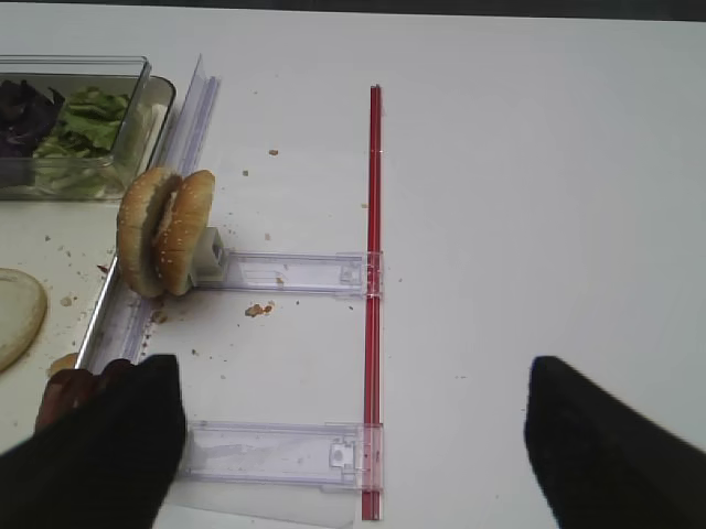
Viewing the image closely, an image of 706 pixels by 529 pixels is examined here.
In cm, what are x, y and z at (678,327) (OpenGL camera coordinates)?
(22.9, -5.7, -38.6)

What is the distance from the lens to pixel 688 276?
0.41 meters

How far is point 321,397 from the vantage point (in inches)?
13.75

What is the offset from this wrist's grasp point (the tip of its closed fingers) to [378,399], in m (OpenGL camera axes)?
(0.015, -0.065, -0.229)

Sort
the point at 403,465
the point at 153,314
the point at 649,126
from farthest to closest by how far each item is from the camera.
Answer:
1. the point at 649,126
2. the point at 153,314
3. the point at 403,465

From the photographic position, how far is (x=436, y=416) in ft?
1.12

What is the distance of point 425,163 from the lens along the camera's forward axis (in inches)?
18.94

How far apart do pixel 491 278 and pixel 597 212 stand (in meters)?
0.12

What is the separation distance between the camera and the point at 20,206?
17.47 inches

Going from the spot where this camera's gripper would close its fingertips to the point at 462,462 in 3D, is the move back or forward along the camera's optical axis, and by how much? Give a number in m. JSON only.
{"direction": "forward", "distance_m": 0.207}

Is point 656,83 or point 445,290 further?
point 656,83

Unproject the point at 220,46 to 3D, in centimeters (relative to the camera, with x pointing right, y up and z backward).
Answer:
(-14.6, 21.6, -58.2)

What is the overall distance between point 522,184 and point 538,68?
174mm

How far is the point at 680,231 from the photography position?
44.0 cm

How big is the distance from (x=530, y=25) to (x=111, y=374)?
558 millimetres

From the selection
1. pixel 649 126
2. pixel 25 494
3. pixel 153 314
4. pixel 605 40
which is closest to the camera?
pixel 25 494

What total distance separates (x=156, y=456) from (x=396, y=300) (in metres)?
0.30

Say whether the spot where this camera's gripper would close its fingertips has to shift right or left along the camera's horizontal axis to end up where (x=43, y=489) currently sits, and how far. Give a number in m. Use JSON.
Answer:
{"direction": "left", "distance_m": 0.040}

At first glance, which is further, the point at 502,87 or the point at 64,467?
the point at 502,87

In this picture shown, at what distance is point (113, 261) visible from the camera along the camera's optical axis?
0.39 m

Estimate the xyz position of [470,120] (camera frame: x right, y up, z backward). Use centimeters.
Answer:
(10.9, 12.2, -51.7)

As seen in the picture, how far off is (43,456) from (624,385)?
14.30 inches

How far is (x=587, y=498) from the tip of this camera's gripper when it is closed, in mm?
49

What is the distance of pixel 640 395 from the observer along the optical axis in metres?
0.35

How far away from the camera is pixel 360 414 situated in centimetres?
34.2

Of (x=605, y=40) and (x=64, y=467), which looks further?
(x=605, y=40)

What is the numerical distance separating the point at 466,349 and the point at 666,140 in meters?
0.31
